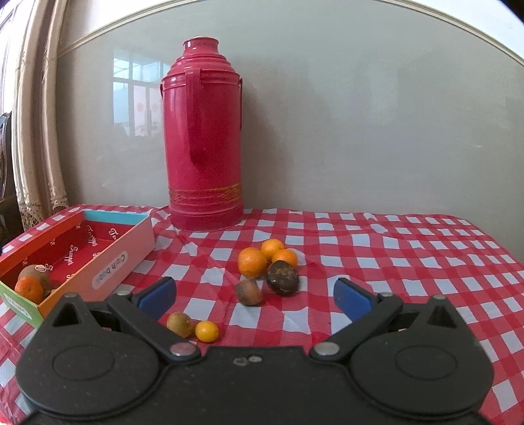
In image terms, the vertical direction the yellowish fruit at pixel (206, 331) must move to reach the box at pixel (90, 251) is up.
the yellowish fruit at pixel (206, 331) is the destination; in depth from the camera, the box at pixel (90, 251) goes closer
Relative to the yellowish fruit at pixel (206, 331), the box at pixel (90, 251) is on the left in the image.
